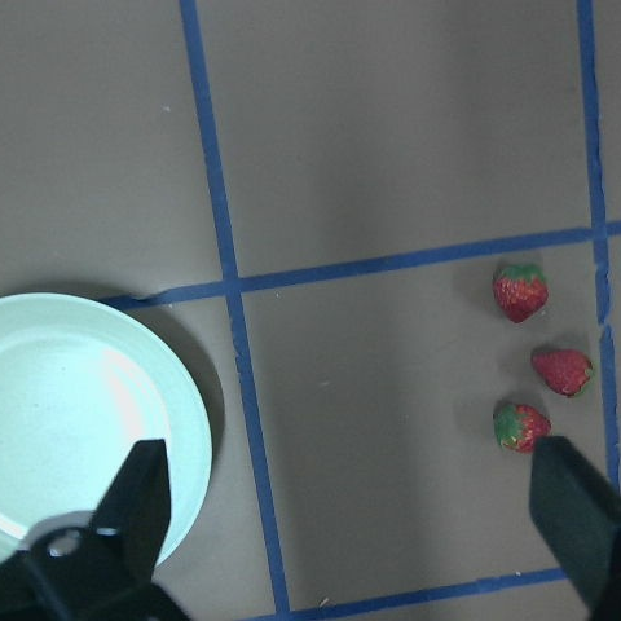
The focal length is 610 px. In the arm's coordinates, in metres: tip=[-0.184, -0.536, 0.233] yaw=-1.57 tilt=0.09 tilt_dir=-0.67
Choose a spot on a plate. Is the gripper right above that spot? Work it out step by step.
Plate: at (23, 404)
Going straight down, the gripper lands at: (312, 322)
Error right in the picture ≈ -0.180 m
Error up in the picture ≈ -0.046 m
Picture right, in the arm's axes = (cos(yaw), sin(yaw)) = (cos(-1.57), sin(-1.57)) = (0.001, -1.000)
Picture up, in the arm's axes = (-sin(yaw), cos(yaw)) = (1.000, 0.001)
Move = error right × picture right + error up × picture up = -0.180 × (0.001, -1.000) + (-0.046) × (1.000, 0.001) = (-0.046, 0.180) m
New position = tip + move = (-0.184, -0.536) + (-0.046, 0.180) = (-0.230, -0.356) m
Length of the move = √((-0.046)² + 0.180²) = 0.186 m
Lined up (within 0.02 m)? 0.186 ≥ 0.02, so no
